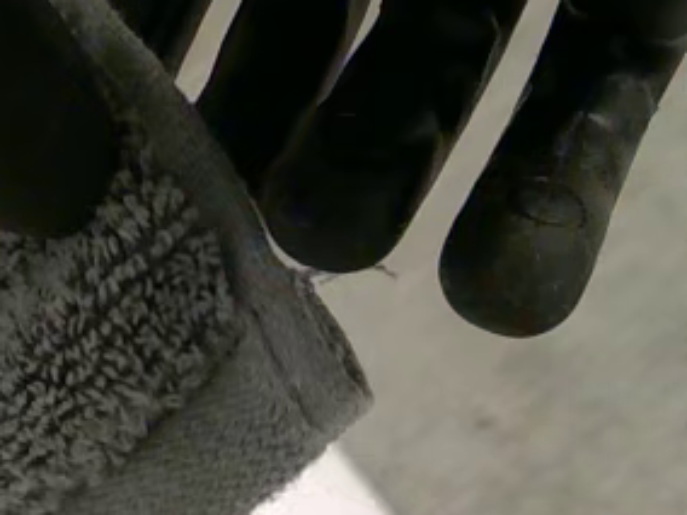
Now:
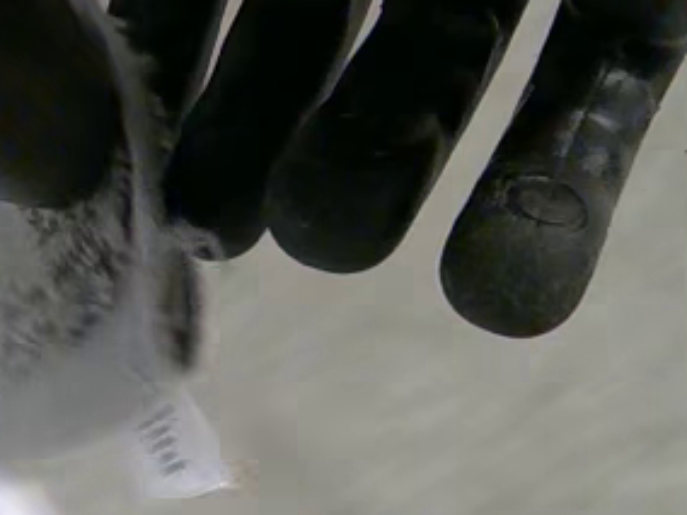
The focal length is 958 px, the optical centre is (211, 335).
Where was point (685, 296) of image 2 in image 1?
out of view
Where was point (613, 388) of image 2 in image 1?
out of view
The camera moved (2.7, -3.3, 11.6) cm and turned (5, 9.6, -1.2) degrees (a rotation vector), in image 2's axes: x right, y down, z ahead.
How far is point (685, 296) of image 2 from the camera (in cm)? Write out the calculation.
Match in image 1: out of view, so can't triangulate
Estimated depth ~ 53.1 cm
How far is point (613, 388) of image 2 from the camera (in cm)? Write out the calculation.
Match in image 1: out of view, so can't triangulate
Estimated depth ~ 54.6 cm
